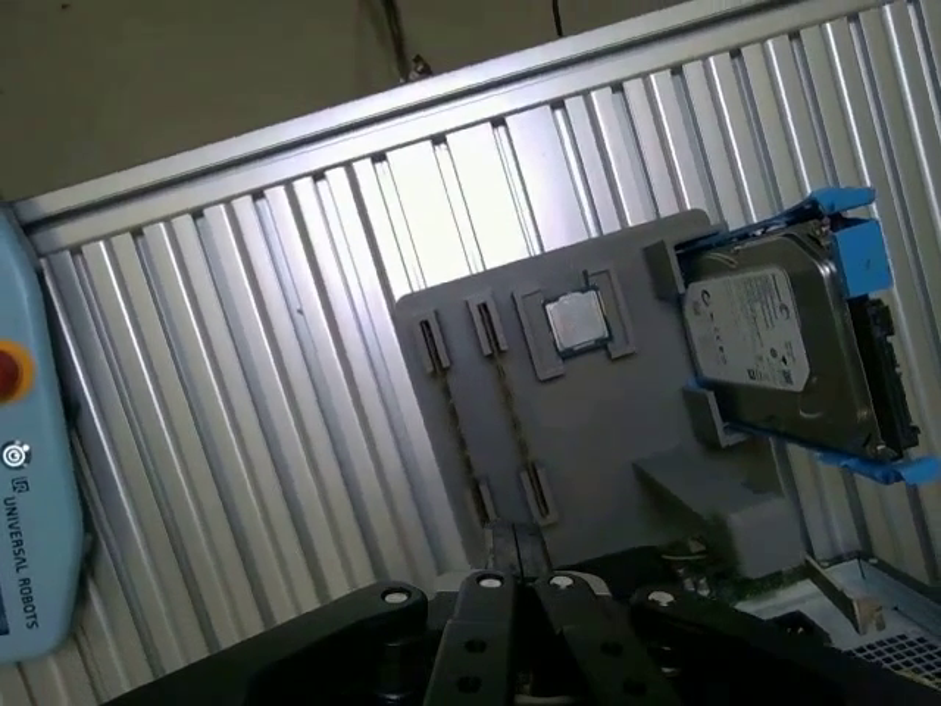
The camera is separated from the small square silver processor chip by 14 inches.
